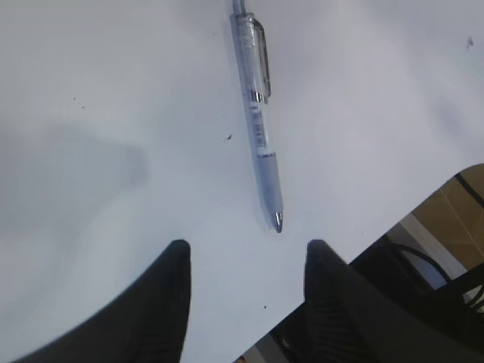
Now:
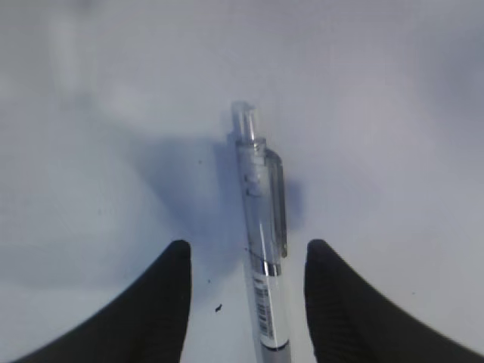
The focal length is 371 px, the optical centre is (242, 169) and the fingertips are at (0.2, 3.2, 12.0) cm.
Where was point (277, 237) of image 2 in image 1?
[263, 79]
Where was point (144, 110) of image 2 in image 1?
out of view
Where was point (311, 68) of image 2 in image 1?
out of view
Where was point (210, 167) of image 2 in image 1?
[220, 37]
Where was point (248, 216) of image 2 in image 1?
[245, 65]
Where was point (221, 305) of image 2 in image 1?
[231, 135]
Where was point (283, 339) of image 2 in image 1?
[272, 149]
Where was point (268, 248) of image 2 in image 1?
[257, 83]
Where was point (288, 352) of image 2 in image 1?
[276, 159]
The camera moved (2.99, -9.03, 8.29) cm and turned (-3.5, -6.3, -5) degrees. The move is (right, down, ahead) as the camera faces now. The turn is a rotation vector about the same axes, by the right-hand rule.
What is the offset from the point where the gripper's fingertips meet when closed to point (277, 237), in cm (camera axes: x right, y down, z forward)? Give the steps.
Same point in image 1: (263, 79)
Lens distortion: small
Without the rotation = (263, 79) rotated by (3.5, 6.3, 5) degrees = (314, 57)
Parallax in y = 57 - 237 = -180 px
Pixels from centre = 57 - 169 = -112 px
Depth = (focal length * move down - pixels from centre * move ahead) / parallax = (371 * (-9.03) - (-112) * 8.29) / (-180) = (-3350.13 - (-928.48)) / (-180) = -2421.65 / (-180) = 13.5 cm
Right of the camera = (x - centre x) * depth / focal length = (277 - 242) * 13.5 / 371 = 1.3 cm
Down from the camera = (y - centre y) * depth / focal length = (237 - 169) * 13.5 / 371 = 2.5 cm
From the fingertips = (right, down, depth) - fingertips = (1.3, 2.5, 13.5) - (0.2, 3.2, 12.0) = (1.1, -0.7, 1.5) cm
If I closed now, would that point be between the fingertips? no
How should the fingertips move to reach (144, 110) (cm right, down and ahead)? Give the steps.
Same point in image 1: out of view, so can't triangulate
Depth ~ 12.3 cm
Right of the camera = (x - centre x) * depth / focal length = (144 - 242) * 12.3 / 371 = -3.2 cm
Down from the camera = (y - centre y) * depth / focal length = (110 - 169) * 12.3 / 371 = -2.0 cm
From the fingertips = (right, down, depth) - fingertips = (-3.2, -2.0, 12.3) - (0.2, 3.2, 12.0) = (-3.4, -5.2, 0.3) cm
If I closed now, would that point be between the fingertips? no
